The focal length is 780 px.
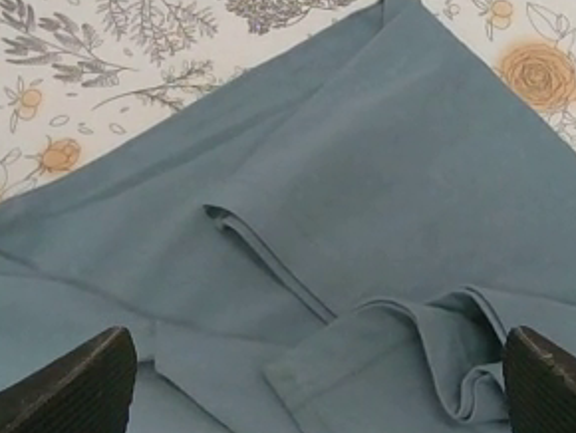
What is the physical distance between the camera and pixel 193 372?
1.034 ft

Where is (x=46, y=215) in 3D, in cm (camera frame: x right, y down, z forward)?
(-11.4, 0.0, 37.7)

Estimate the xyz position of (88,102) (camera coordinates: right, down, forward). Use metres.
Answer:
(-0.101, -0.057, 0.402)

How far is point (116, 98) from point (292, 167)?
0.106m

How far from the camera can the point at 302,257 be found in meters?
0.350

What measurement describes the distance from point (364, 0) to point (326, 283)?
15.5cm

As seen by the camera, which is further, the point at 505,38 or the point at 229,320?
the point at 505,38

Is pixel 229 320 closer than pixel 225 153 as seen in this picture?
Yes

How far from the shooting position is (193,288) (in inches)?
13.98

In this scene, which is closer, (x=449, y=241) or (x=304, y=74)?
(x=449, y=241)

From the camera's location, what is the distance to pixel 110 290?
14.18 inches

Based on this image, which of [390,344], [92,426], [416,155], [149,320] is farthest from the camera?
[416,155]

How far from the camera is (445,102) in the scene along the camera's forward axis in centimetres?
37.7

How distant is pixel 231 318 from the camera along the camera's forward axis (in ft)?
1.143

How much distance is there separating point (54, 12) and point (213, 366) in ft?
0.726

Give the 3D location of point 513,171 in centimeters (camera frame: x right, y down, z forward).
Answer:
(10.6, -2.1, 36.2)

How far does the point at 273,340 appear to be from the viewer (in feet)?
1.120

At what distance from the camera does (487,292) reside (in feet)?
0.999

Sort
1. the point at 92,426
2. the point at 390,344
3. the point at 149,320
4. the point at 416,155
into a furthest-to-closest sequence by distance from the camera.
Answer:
1. the point at 416,155
2. the point at 149,320
3. the point at 390,344
4. the point at 92,426

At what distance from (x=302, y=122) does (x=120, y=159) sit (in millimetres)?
91

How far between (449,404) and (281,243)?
0.333ft

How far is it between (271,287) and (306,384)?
56 millimetres

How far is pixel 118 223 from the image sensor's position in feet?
1.221
